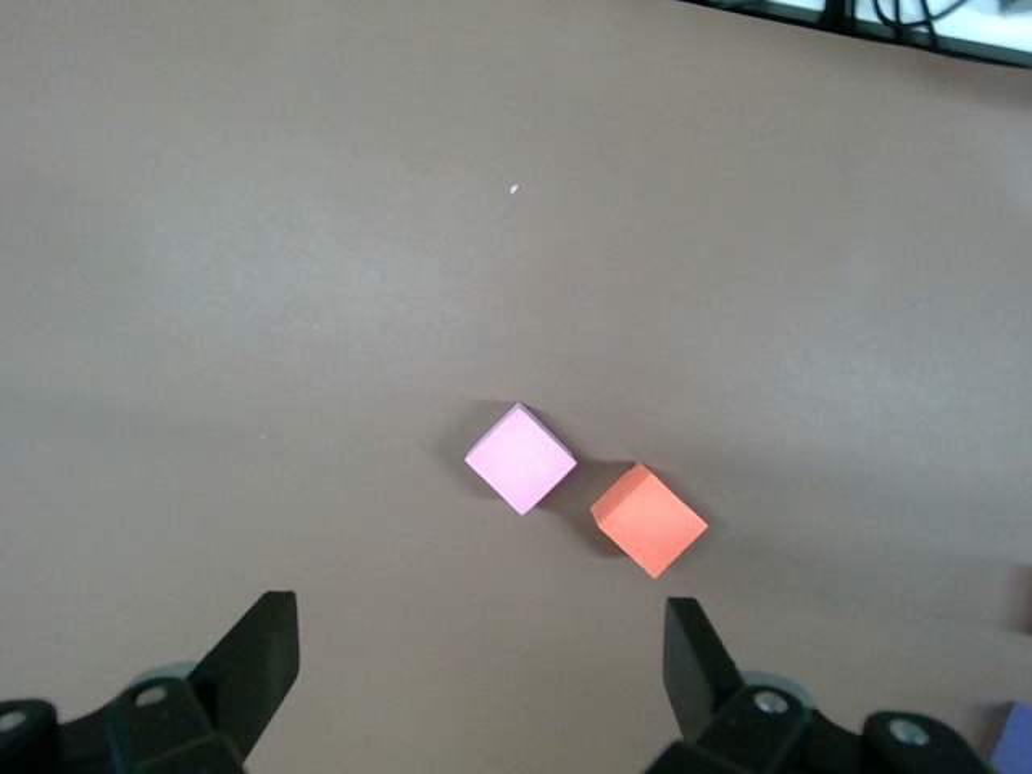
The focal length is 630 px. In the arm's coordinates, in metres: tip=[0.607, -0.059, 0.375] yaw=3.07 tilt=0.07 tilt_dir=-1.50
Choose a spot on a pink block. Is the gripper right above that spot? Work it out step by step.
Pink block: at (518, 458)
Spot straight below the gripper: (513, 468)
Gap right in the picture ≈ 0.003 m
Gap up in the picture ≈ 0.007 m
Picture right, in the arm's axes = (cos(yaw), sin(yaw)) = (cos(3.07), sin(3.07)) = (-0.997, 0.072)
Picture up, in the arm's axes = (-sin(yaw), cos(yaw)) = (-0.072, -0.997)
Move = gap right × picture right + gap up × picture up = 0.003 × (-0.997, 0.072) + 0.007 × (-0.072, -0.997) = (-0.003, -0.007) m
Goal = tip + move = (0.607, -0.059) + (-0.003, -0.007) = (0.604, -0.066) m
Distance to move = √((-0.003)² + (-0.007)²) = 0.008 m
Lined up (within 0.02 m)? 0.008 < 0.02, so yes
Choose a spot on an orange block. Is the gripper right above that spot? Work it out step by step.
Orange block: at (639, 511)
Spot straight below the gripper: (513, 468)
Gap right in the picture ≈ 0.097 m
Gap up in the picture ≈ -0.036 m
Picture right, in the arm's axes = (cos(yaw), sin(yaw)) = (cos(3.07), sin(3.07)) = (-0.997, 0.072)
Picture up, in the arm's axes = (-sin(yaw), cos(yaw)) = (-0.072, -0.997)
Move = gap right × picture right + gap up × picture up = 0.097 × (-0.997, 0.072) + (-0.036) × (-0.072, -0.997) = (-0.094, 0.043) m
Goal = tip + move = (0.607, -0.059) + (-0.094, 0.043) = (0.513, -0.016) m
Distance to move = √((-0.094)² + 0.043²) = 0.103 m
Lined up (within 0.02 m)? 0.103 ≥ 0.02, so no
